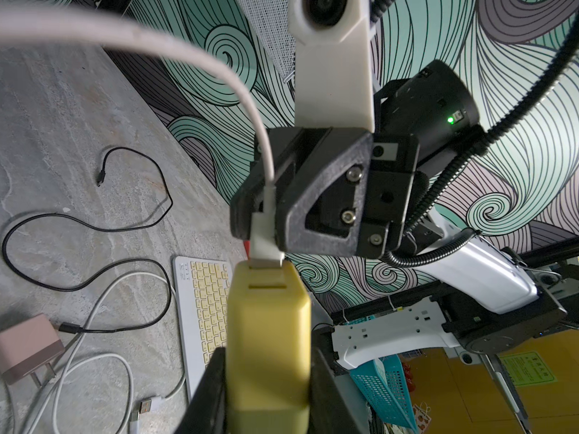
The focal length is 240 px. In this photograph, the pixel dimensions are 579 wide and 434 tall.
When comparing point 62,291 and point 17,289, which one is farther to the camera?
point 62,291

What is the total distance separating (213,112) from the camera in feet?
1.95

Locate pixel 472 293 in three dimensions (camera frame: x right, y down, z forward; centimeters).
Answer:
(23.1, 9.2, 33.7)

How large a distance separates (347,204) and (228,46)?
548 mm

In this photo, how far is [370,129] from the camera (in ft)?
0.46

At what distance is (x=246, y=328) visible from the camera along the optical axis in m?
0.07

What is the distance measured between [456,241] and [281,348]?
25.4 centimetres

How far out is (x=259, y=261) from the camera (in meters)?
0.10

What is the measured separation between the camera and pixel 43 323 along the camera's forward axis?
0.22 meters

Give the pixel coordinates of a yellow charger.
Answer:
(269, 322)

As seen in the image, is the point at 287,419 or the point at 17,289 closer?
the point at 287,419

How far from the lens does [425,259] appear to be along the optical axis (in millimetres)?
256

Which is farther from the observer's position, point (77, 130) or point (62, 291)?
point (77, 130)

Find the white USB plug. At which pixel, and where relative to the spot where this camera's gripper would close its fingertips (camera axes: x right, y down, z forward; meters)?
(265,241), offset (0.000, -0.043, 0.004)

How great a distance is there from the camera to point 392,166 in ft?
0.49

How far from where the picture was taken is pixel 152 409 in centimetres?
28.9

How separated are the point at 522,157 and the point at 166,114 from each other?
0.83 meters

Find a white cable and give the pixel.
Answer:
[222,71]

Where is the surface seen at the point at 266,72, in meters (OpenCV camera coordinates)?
(-0.054, -0.304, 0.550)

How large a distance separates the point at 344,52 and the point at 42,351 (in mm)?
347
